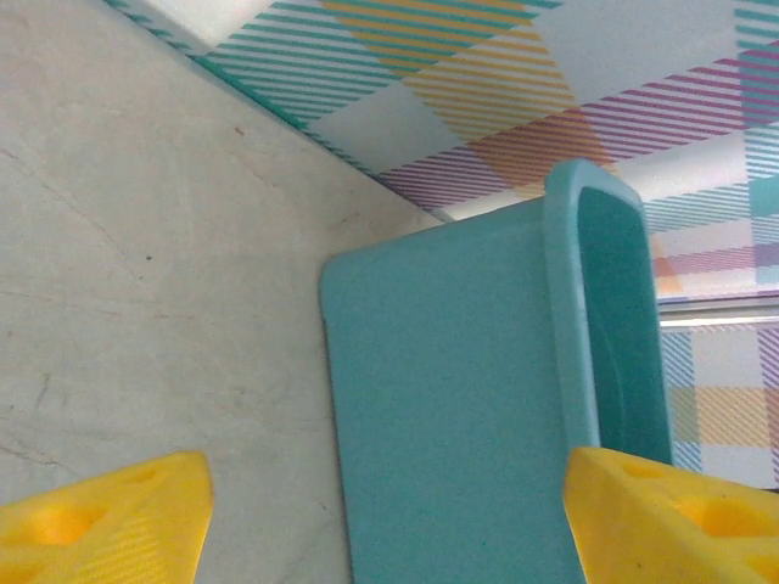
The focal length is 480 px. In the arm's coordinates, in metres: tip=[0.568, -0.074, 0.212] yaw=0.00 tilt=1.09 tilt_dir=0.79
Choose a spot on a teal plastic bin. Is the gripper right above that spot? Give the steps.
Teal plastic bin: pixel (493, 346)
Going straight down, the gripper lands at: (34, 438)
Offset right in the picture ≈ 0.154 m
Offset up in the picture ≈ 0.042 m
Picture right, in the arm's axes = (cos(yaw), sin(yaw)) = (cos(0.00), sin(0.00)) = (1.000, 0.000)
Picture up, in the arm's axes = (-sin(yaw), cos(yaw)) = (0.000, 1.000)
Move = offset right × picture right + offset up × picture up = 0.154 × (1.000, 0.000) + 0.042 × (0.000, 1.000) = (0.154, 0.042) m
New position = tip + move = (0.568, -0.074) + (0.154, 0.042) = (0.722, -0.032) m
Length of the move = √(0.154² + 0.042²) = 0.160 m
Lined up (within 0.02 m)? 0.160 ≥ 0.02, so no
